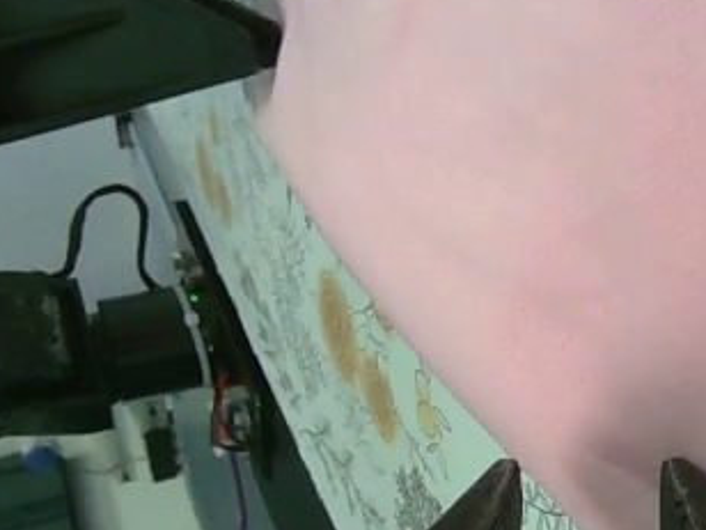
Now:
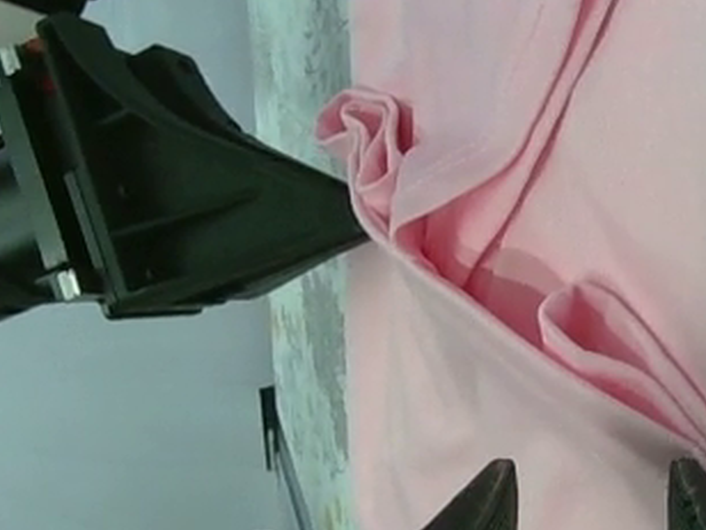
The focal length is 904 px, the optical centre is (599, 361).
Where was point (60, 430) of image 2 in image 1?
out of view
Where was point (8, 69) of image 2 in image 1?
out of view
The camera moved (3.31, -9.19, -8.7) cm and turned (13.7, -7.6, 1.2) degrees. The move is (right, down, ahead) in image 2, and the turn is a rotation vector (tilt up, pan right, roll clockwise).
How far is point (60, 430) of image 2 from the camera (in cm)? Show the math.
Same point in image 1: out of view, so can't triangulate
Depth by eye ≈ 78.5 cm
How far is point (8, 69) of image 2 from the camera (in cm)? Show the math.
Same point in image 1: out of view, so can't triangulate
Depth by eye ≈ 29.7 cm
